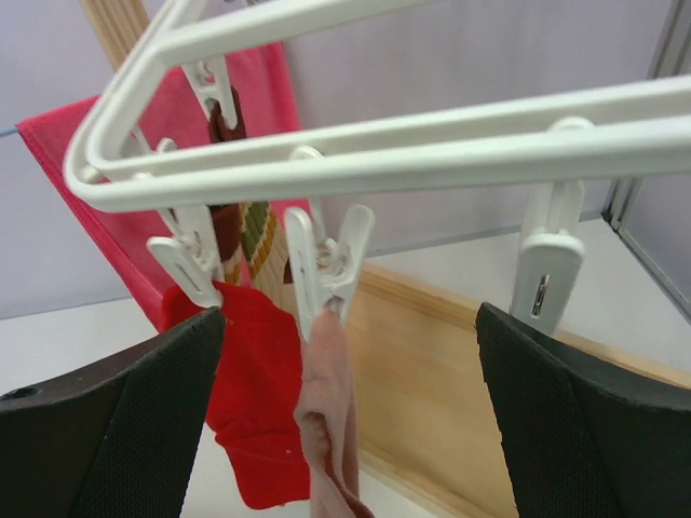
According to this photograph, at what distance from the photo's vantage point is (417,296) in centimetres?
57.4

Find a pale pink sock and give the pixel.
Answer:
(329,410)

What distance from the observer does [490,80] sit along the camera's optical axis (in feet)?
1.781

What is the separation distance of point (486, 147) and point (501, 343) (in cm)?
5.7

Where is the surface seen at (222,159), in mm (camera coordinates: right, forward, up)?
(-46, 150, 36)

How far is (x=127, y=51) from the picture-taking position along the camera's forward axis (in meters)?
0.370

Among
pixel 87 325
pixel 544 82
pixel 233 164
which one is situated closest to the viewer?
pixel 233 164

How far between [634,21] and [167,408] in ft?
2.139

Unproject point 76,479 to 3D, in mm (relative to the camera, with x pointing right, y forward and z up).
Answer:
(-46, 70, -36)

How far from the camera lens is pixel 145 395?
0.092 m

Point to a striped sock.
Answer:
(260, 231)

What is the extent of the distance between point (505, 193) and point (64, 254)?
2.306ft

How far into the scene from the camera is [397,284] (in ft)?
1.908

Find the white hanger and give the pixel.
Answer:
[378, 151]

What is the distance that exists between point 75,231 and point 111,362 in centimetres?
65.3

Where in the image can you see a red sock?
(254, 400)

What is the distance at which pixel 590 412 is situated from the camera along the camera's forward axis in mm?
78

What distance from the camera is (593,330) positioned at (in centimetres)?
53.8

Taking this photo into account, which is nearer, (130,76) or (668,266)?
(130,76)

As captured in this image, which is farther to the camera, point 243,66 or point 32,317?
point 32,317

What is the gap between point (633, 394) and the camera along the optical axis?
0.074 m
